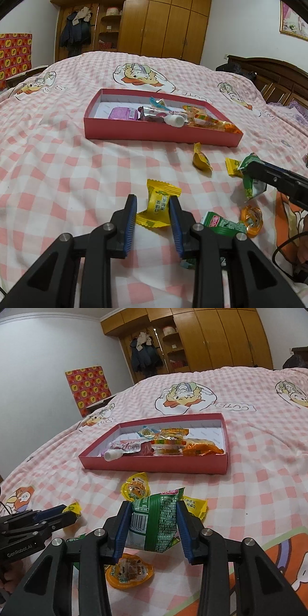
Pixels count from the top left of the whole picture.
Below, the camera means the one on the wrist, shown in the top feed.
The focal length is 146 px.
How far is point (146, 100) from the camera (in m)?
0.34
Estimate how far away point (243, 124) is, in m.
0.39
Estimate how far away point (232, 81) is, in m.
0.82
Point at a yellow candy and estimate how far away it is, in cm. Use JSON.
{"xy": [158, 206], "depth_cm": 11.6}
